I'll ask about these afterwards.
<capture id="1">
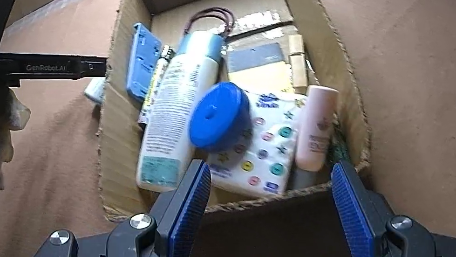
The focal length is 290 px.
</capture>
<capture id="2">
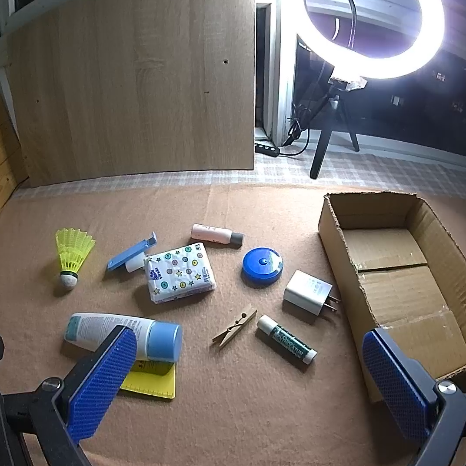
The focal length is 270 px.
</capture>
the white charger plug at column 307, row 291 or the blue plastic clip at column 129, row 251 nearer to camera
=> The white charger plug.
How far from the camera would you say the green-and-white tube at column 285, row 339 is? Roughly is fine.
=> 10 inches.
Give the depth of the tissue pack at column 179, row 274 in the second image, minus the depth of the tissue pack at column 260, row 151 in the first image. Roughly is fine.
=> 4 inches.
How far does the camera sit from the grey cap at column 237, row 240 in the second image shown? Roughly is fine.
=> 14 inches.
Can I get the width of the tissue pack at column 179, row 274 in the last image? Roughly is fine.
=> 3 inches.
